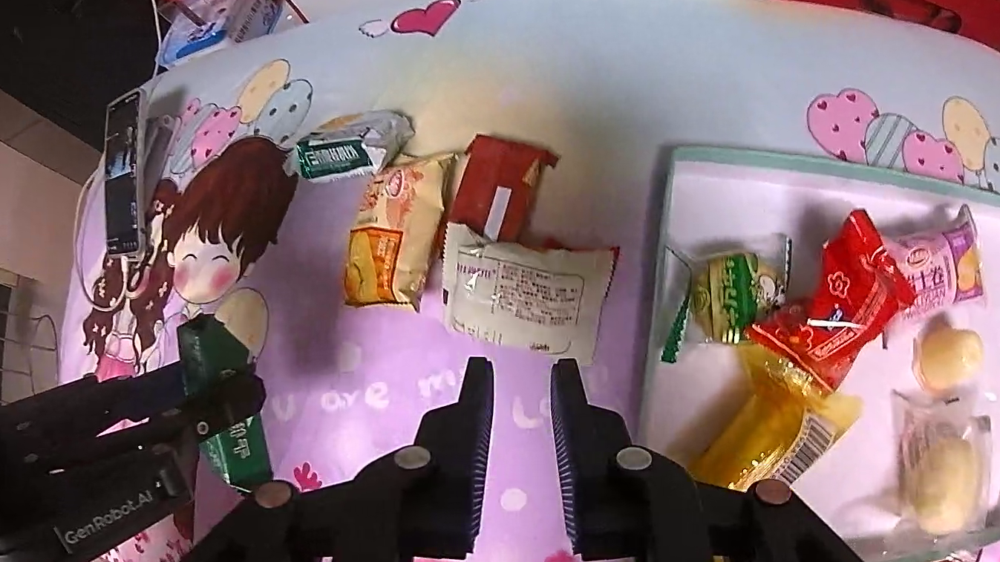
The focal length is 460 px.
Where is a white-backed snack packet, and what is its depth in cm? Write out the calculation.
Location: (514, 295)
Edges: (443, 281), (601, 307)
Size in pixels = √((601 − 443)² + (307 − 281)²) = 160 px
Real size ≈ 8.1 cm
Depth = focal length × real size / size in pixels = 460 × 8.1 / 160 = 23.3 cm
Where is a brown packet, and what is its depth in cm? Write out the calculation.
Location: (390, 241)
Edges: (380, 303), (410, 158)
Size in pixels = √((410 − 380)² + (303 − 158)²) = 148 px
Real size ≈ 8.3 cm
Depth = focal length × real size / size in pixels = 460 × 8.3 / 148 = 25.8 cm
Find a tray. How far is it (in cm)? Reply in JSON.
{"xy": [724, 198], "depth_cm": 24.3}
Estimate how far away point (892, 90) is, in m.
0.24
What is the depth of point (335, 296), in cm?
27.3
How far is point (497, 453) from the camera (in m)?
0.23
